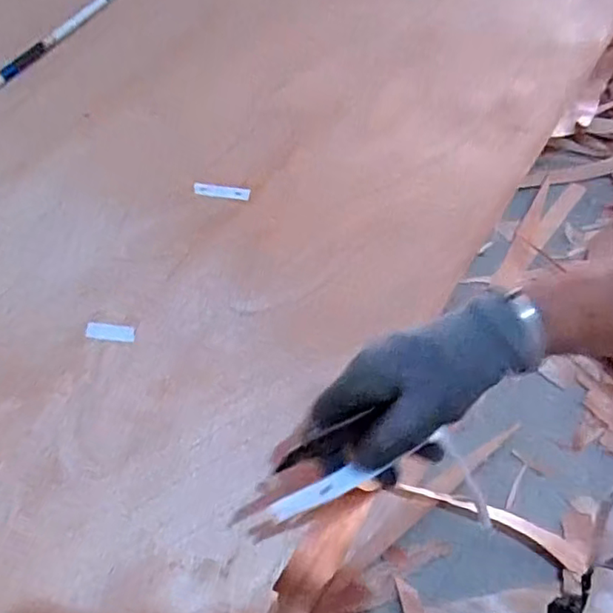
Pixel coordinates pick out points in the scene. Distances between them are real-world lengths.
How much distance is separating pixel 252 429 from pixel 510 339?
0.20m

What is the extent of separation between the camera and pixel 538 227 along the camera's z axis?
1658 millimetres

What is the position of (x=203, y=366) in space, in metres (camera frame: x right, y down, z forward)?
(-0.079, 0.046, 0.457)

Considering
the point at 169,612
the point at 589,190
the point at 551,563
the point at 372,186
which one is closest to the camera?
the point at 169,612

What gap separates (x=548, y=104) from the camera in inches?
24.64

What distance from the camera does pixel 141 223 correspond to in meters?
0.54

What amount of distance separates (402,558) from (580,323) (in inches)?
37.45

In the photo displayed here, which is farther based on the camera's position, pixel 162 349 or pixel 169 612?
pixel 162 349

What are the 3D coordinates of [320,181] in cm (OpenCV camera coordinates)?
(1.3, -11.5, 54.7)

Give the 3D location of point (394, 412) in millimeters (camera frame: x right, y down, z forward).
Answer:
(51, 61, 339)

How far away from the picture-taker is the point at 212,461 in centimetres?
41.9

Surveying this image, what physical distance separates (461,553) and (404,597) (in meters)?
0.14

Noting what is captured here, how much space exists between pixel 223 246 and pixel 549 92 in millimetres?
405

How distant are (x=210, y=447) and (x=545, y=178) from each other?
1552 millimetres

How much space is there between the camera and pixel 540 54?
0.68 metres

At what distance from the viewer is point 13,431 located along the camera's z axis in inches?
16.68

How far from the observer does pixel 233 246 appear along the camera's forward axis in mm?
515

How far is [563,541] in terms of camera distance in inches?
45.45

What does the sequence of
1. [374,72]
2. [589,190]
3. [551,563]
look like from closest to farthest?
[374,72]
[551,563]
[589,190]

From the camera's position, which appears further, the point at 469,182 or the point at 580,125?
the point at 580,125

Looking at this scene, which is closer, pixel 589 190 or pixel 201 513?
pixel 201 513

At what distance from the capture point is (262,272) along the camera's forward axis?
0.50 m

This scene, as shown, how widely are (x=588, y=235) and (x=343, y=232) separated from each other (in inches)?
53.18
